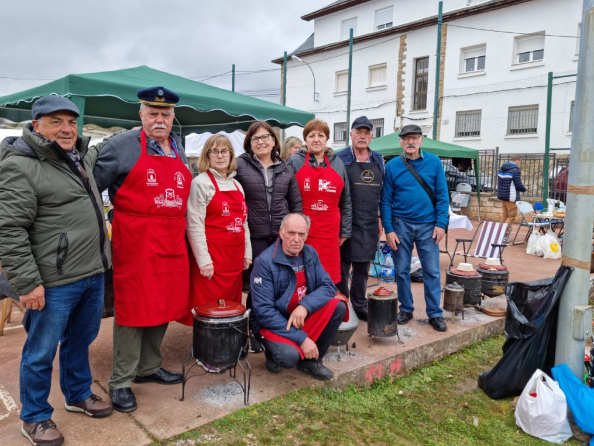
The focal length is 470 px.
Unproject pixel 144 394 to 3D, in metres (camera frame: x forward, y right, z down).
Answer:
(3.08, -0.99, 1.12)

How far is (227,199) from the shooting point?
3.31 m

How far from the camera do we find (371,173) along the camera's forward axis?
14.4 ft

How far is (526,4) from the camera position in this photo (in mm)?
18354

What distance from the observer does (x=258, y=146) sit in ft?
11.8

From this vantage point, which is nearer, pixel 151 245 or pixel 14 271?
pixel 14 271

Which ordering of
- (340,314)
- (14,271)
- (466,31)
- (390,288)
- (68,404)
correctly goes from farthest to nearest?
(466,31), (390,288), (340,314), (68,404), (14,271)

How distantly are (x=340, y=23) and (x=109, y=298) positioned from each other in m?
25.4

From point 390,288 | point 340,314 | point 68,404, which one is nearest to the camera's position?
point 68,404

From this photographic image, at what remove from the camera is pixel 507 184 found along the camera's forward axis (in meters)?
10.9

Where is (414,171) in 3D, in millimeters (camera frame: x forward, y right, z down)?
(4429, 1086, -481)

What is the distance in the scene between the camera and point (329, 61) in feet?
78.3

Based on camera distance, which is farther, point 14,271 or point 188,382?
point 188,382

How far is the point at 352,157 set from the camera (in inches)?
174

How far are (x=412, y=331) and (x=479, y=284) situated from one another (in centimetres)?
104

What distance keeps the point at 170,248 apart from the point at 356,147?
2.12 meters

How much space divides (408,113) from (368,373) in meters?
19.3

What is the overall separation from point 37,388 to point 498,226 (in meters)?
6.00

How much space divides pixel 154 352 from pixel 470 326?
10.0 ft

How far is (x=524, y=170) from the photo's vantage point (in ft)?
47.5

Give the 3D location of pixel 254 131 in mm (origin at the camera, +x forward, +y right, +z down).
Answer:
(3618, -323, -701)

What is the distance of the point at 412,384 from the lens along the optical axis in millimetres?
3798
